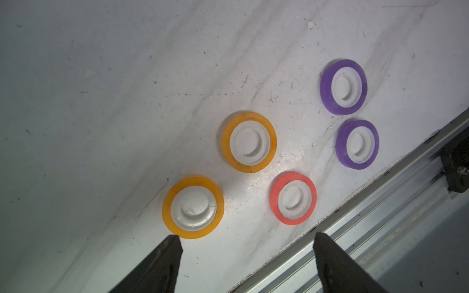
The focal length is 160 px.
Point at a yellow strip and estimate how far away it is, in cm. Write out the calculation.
Position in the image: (196, 180)
Opposite edges: (167, 226), (219, 188)
Apparent size = √((219 − 167)² + (226 − 188)²) = 64 px
True size ≈ 5.5 cm
Depth = focal length × true size / apparent size = 160 × 5.5 / 64 = 13.8 cm
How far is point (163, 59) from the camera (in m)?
0.135
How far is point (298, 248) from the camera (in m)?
0.188
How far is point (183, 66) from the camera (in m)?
0.139
